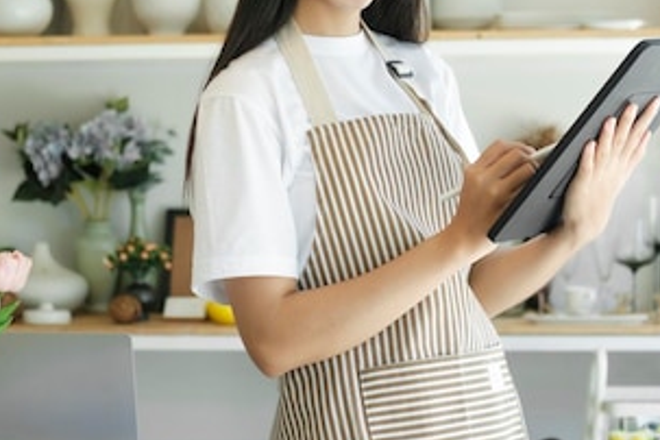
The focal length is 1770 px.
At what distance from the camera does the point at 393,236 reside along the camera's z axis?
205 cm

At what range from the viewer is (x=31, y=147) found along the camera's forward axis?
4556 mm

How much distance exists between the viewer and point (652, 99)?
1.93 meters

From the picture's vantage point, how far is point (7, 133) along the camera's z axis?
469 cm

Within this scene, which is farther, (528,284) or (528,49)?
(528,49)

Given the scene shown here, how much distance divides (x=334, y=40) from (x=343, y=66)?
3 cm

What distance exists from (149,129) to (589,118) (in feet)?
9.28

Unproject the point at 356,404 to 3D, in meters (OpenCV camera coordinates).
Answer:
(0.03, 0.21, 2.02)

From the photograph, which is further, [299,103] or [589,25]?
[589,25]

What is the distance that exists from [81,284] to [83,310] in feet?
0.43

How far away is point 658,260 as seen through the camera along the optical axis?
182 inches

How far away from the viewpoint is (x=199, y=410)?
4.86 meters

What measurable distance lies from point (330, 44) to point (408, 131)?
14 cm

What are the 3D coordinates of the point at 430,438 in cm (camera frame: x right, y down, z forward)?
(11, 25, 201)

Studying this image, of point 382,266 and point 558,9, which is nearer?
point 382,266

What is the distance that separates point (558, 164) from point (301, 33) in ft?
1.34

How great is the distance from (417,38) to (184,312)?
89.8 inches

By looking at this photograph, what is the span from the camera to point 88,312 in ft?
15.2

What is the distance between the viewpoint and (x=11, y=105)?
480 centimetres

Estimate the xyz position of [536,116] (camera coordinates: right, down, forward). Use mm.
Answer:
(544, -273, 4681)

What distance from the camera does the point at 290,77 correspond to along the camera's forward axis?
81.5 inches
